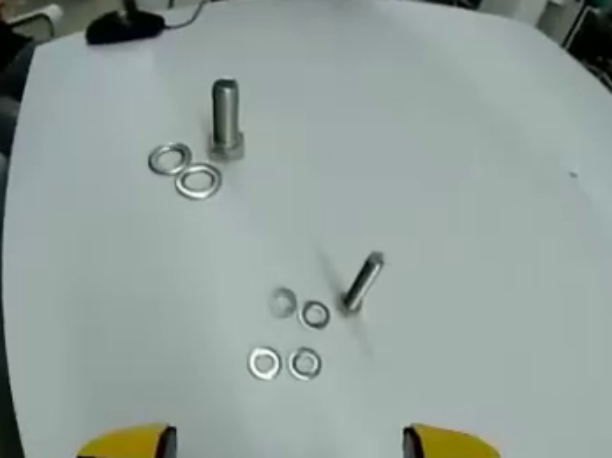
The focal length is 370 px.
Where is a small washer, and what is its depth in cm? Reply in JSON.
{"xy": [198, 171], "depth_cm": 28.7}
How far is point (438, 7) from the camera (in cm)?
58.9
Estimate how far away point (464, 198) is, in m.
0.297
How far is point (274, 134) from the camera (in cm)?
31.6
